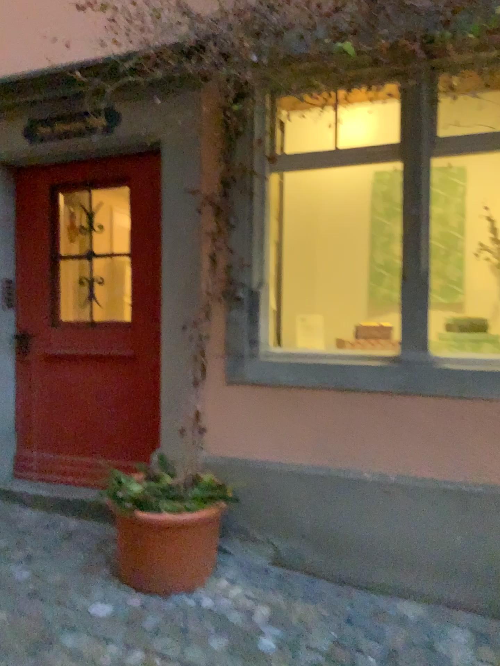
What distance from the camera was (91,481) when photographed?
3139 mm

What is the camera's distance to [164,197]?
9.63 ft

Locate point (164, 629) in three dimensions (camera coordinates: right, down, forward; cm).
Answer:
(-31, 112, 206)

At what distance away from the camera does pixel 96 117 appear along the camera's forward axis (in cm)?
288

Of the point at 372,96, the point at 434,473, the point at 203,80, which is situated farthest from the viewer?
the point at 372,96

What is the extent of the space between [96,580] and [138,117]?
87.9 inches

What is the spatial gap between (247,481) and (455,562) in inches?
38.2

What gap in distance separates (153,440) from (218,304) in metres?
0.91

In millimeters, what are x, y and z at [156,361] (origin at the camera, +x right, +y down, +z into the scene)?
(-512, 199, 3084)

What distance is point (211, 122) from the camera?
2.68 m

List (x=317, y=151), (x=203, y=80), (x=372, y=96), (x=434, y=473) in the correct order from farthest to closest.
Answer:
(x=372, y=96)
(x=317, y=151)
(x=203, y=80)
(x=434, y=473)

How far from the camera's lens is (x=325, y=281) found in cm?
340

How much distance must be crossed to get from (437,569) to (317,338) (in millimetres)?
1416

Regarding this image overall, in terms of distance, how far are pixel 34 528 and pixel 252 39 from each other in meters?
2.61

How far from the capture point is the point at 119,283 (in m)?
4.59

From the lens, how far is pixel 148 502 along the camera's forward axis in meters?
2.40

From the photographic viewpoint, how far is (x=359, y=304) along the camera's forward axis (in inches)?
131

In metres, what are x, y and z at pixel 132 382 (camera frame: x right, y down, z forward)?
(-0.65, 0.32, 3.13)

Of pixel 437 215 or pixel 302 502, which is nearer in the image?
pixel 302 502

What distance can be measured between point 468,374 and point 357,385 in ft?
1.56

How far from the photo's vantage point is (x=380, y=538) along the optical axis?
2457 millimetres

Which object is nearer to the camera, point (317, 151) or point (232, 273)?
point (232, 273)

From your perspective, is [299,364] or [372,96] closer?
[299,364]
